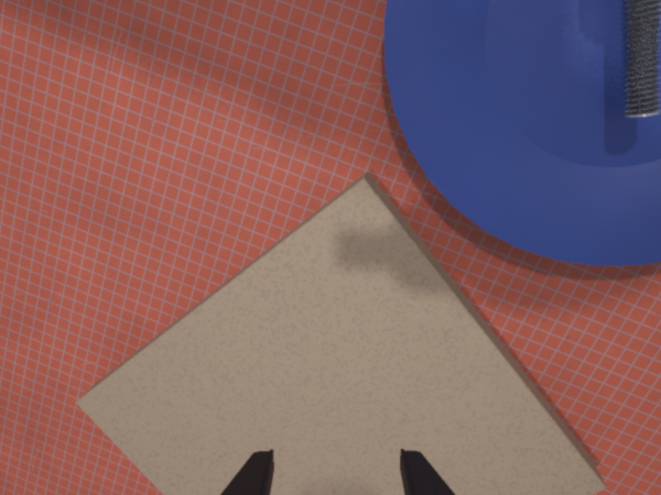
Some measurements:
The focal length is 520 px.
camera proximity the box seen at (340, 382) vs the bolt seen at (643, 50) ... bolt
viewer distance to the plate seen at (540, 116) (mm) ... 279
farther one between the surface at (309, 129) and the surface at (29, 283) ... surface at (29, 283)
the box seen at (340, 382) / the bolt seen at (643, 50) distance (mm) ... 236
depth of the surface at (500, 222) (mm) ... 286
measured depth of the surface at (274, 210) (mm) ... 320
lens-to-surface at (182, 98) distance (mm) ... 309
